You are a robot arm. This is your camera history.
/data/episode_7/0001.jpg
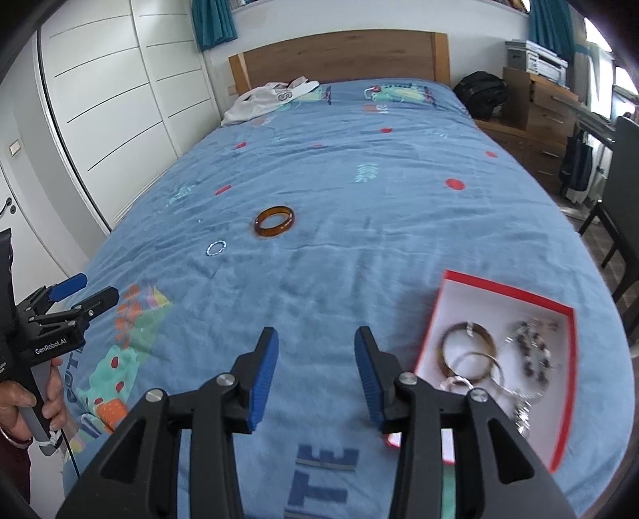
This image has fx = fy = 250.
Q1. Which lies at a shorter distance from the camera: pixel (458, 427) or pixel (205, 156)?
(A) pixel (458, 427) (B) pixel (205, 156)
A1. A

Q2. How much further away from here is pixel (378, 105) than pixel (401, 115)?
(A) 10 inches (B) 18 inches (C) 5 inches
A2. C

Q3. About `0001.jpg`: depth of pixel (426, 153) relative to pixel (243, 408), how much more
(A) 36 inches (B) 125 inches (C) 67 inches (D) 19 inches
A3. D

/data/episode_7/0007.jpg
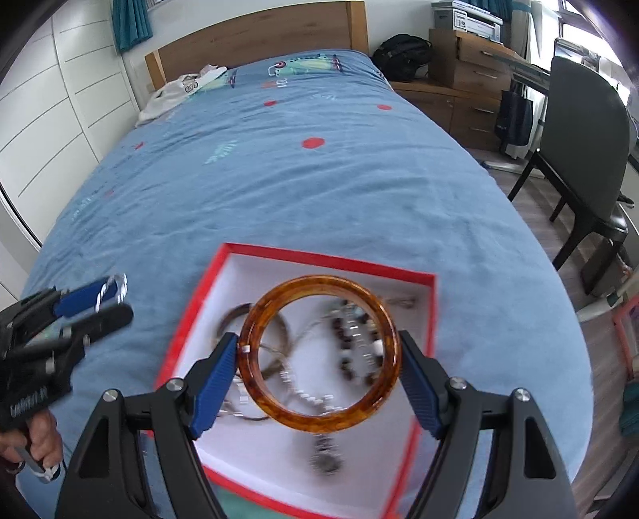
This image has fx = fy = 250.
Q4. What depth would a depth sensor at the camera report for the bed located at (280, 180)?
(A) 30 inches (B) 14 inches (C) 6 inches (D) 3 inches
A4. B

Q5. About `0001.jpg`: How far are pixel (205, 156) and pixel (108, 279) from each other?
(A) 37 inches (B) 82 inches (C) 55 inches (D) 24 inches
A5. D

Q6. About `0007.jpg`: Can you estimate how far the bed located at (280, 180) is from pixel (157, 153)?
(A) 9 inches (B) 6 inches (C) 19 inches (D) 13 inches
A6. C

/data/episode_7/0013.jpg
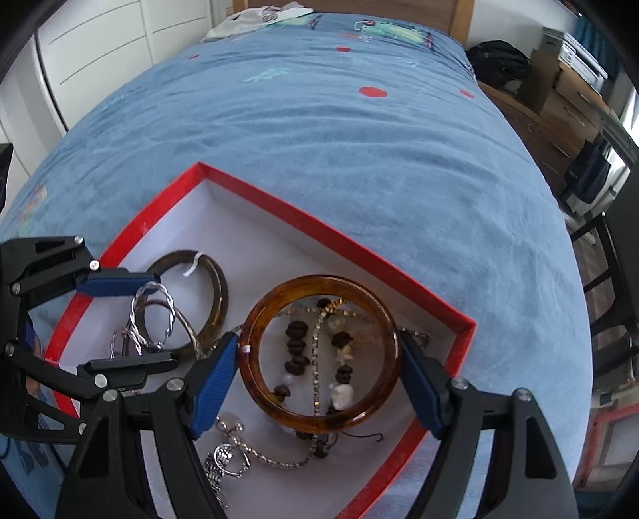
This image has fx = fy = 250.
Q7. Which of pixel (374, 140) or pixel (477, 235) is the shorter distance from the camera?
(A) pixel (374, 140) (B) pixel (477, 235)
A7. B

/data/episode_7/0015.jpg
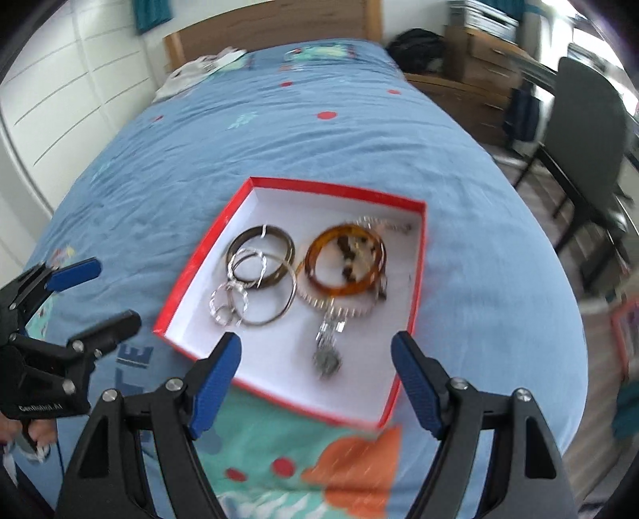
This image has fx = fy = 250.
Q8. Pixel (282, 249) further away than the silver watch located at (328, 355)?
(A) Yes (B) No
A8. A

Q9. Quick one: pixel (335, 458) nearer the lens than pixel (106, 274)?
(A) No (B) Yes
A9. B

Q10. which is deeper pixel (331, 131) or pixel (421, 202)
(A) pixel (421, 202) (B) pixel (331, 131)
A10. B

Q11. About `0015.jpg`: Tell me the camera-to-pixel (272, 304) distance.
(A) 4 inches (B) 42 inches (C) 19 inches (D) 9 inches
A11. D

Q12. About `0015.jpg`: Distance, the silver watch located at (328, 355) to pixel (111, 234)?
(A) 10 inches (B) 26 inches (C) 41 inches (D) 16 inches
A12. D

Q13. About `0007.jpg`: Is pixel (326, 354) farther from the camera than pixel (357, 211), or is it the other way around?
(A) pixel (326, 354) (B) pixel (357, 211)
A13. B

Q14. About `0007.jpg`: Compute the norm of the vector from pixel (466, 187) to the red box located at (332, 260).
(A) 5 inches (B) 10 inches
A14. B

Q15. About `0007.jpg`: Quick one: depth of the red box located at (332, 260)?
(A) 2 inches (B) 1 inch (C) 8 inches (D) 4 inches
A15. C

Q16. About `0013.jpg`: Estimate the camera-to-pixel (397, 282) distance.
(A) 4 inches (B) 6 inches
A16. A

